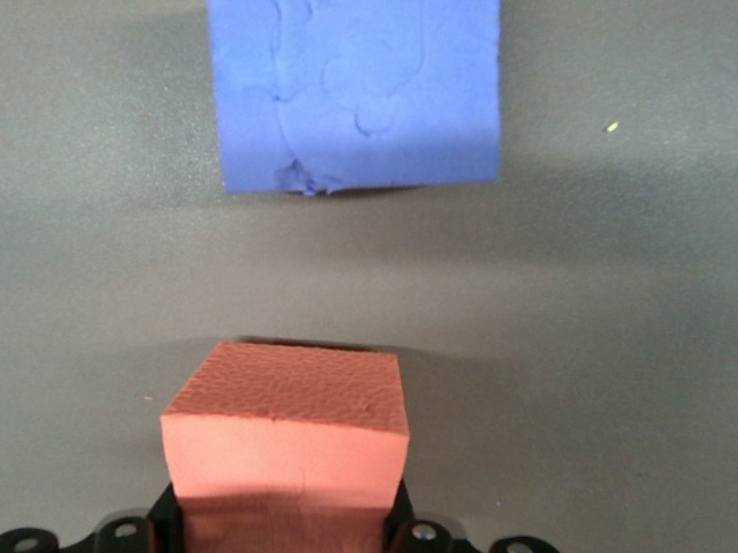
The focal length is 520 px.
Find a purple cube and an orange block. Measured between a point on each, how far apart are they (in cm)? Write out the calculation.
Purple cube: at (354, 80), depth ≈ 11.0 cm
Orange block: at (288, 417), depth ≈ 12.2 cm
Gap across the image ≈ 7.5 cm
Depth gap = 12.2 − 11.0 = 1.2 cm
Straight-line distance = √(gap across the image² + depth gap²) = √(7.5² + 1.2²) = 7.6 cm
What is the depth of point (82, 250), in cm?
18.4
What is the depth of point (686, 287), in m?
0.173
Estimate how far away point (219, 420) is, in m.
0.120
